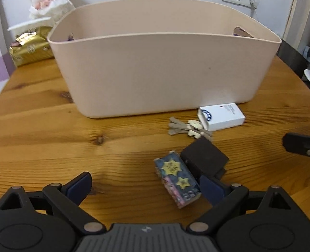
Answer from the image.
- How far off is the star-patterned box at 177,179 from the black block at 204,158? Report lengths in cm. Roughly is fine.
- Approx. 3 centimetres.
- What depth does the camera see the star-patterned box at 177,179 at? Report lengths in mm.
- Approx. 163 millimetres.
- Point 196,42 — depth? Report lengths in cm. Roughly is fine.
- Approx. 15 centimetres.
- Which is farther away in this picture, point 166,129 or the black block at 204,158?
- Point 166,129.
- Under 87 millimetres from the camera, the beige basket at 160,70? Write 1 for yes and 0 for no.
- 0
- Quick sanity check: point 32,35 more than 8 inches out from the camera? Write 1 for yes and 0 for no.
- 1
